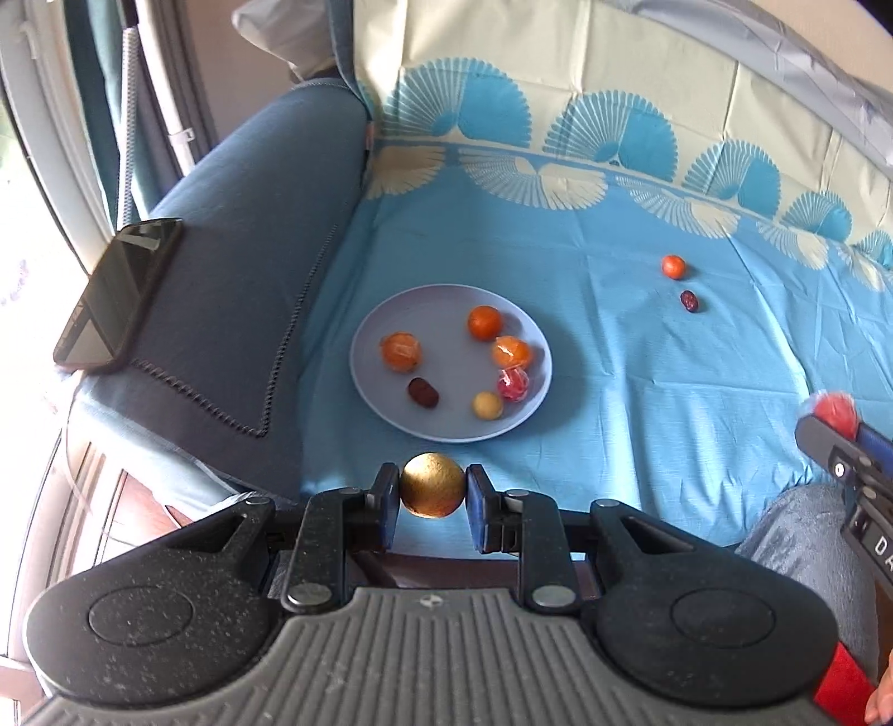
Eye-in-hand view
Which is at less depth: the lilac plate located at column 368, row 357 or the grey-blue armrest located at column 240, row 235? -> grey-blue armrest
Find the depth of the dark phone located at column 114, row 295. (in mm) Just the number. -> 243
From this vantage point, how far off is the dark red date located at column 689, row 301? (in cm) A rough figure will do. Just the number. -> 47
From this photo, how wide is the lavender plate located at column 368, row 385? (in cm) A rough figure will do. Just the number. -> 20
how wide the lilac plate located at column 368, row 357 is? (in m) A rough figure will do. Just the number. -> 0.20
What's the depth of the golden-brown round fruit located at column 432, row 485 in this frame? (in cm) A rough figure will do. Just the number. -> 13
